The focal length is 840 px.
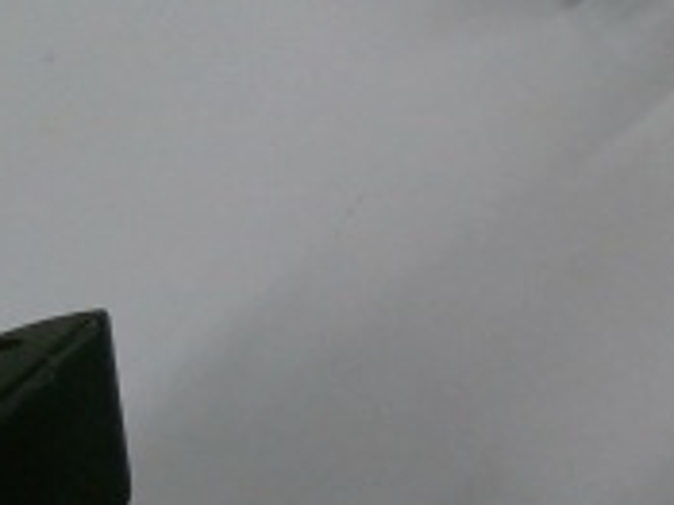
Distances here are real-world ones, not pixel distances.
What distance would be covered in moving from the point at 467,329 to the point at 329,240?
0.033 metres

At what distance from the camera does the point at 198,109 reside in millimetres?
184

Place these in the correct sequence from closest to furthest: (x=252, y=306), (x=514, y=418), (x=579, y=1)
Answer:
1. (x=514, y=418)
2. (x=252, y=306)
3. (x=579, y=1)

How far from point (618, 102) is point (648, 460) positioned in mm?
74

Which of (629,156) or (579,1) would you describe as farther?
(579,1)

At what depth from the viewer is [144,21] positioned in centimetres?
20.0

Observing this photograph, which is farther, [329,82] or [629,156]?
[329,82]

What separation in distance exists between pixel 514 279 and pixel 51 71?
0.112m

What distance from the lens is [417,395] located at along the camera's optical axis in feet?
0.473

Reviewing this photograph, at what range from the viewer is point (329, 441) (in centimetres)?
14.3

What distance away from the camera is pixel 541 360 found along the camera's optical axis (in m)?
0.143

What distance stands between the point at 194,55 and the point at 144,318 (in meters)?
0.062

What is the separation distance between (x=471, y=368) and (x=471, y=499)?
2.3cm

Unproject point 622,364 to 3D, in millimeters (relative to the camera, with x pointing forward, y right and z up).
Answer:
(139, 50, -19)

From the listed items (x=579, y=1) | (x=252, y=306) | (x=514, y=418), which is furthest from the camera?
(x=579, y=1)

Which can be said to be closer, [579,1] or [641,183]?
[641,183]

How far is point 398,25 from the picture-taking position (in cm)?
18.6

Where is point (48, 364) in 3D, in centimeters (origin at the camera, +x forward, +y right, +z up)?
(8.2, -2.6, -1.1)

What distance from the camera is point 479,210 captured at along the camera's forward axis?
16.0 centimetres

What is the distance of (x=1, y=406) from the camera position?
75mm

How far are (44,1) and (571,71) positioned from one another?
0.396 feet

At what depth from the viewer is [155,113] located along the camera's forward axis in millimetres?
186

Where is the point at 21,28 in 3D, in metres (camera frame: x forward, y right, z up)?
(0.205, -0.069, 0.049)
